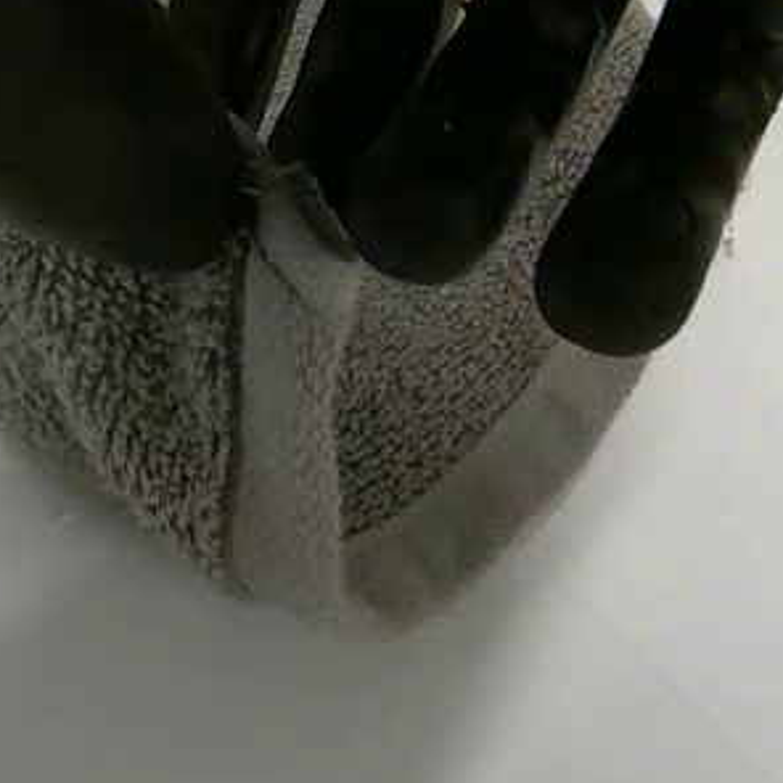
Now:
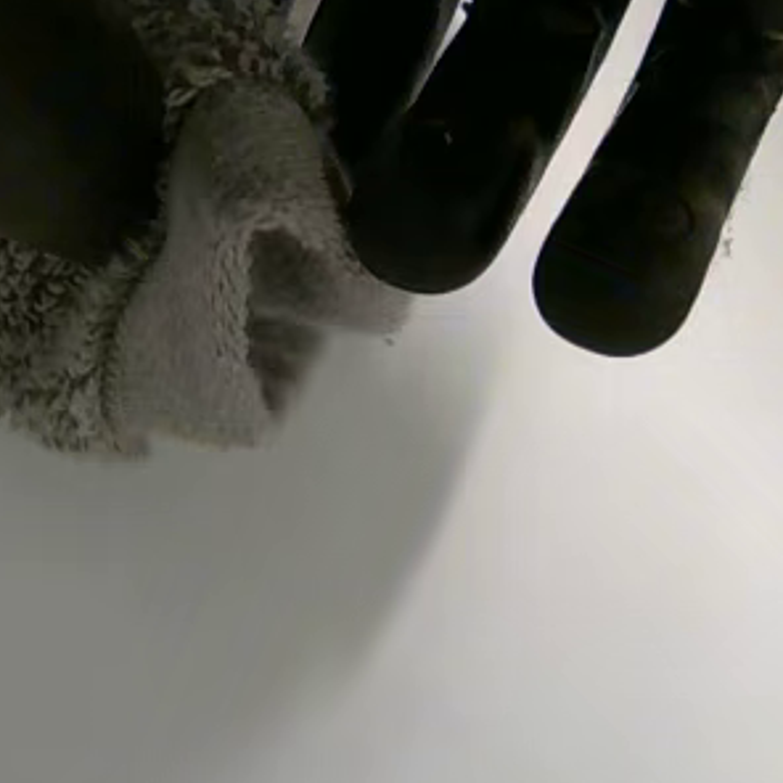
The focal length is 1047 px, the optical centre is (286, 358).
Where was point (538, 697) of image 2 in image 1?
out of view
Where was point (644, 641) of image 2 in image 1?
out of view
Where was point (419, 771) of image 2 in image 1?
out of view
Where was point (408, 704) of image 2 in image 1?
out of view
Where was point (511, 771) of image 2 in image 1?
out of view
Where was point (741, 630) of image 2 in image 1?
out of view
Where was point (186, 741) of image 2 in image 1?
out of view
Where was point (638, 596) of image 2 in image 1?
out of view
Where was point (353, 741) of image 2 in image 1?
out of view
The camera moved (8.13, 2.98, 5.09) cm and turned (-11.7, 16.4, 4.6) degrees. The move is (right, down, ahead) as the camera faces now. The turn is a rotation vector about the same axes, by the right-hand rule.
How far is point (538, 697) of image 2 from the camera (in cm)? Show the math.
In image 1: out of view, so can't triangulate
Depth by eye ≈ 20.0 cm
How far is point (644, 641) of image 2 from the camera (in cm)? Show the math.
In image 1: out of view, so can't triangulate
Depth by eye ≈ 22.2 cm
